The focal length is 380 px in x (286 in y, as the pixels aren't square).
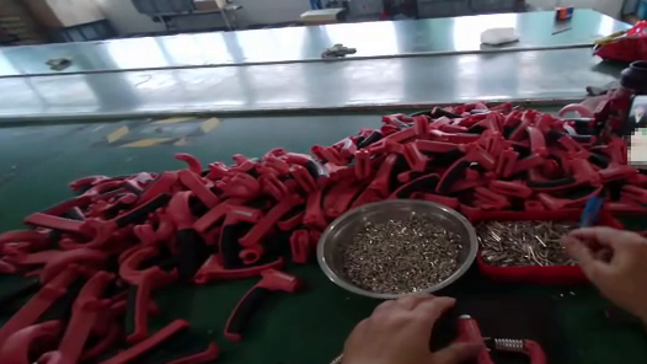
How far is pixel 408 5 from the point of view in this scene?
4722mm

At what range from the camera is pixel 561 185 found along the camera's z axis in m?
0.48

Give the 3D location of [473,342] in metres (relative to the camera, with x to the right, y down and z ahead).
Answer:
(0.135, 0.189, 0.325)

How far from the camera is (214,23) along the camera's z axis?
6159 mm

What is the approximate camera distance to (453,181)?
20.06 inches

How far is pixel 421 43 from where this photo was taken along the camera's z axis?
5887 millimetres

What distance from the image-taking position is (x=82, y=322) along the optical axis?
45.5 cm

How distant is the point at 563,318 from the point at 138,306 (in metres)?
0.45

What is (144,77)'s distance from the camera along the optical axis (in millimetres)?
7305

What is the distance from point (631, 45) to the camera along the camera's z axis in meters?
0.96

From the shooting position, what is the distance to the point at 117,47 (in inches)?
249.10

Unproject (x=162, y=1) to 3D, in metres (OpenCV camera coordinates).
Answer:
(-2.367, -3.656, 6.285)

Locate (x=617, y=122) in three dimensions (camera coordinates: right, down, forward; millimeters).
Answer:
(463, -125, 525)
